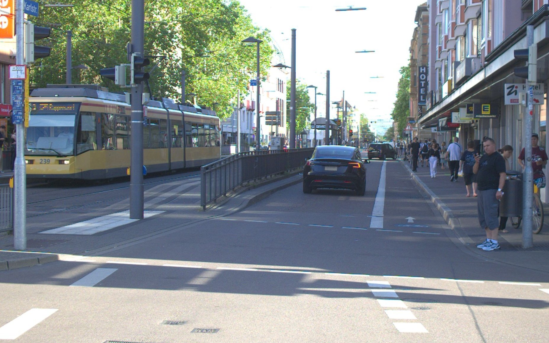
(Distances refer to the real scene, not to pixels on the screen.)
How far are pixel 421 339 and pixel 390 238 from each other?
895cm

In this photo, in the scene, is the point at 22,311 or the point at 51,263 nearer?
the point at 22,311

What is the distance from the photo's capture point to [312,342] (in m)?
8.09

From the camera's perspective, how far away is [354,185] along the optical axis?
29.1 metres

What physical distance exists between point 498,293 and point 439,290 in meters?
0.68

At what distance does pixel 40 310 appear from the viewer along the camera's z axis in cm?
937

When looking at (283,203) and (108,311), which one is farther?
(283,203)

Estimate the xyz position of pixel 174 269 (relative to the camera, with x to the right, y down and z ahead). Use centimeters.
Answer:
(-122, 118, 1231)

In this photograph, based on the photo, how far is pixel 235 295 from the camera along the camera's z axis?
413 inches

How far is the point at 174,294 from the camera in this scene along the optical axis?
1038cm

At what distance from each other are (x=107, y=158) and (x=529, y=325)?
86.7 feet

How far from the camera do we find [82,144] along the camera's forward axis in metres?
33.2

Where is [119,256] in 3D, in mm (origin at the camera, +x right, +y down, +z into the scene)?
(-2071, 1125, 13573)

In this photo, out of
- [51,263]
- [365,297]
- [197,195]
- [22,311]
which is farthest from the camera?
[197,195]

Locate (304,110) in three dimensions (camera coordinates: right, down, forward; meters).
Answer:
(1.34, -2.74, 45.49)

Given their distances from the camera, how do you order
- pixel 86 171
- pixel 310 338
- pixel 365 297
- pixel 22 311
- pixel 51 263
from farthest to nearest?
1. pixel 86 171
2. pixel 51 263
3. pixel 365 297
4. pixel 22 311
5. pixel 310 338

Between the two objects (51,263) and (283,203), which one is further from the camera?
(283,203)

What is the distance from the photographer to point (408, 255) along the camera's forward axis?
14760mm

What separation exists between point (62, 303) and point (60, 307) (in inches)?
9.5

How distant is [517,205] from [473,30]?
108ft

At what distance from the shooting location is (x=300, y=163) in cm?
4210

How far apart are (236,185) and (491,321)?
16438 mm

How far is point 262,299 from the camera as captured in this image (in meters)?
10.4
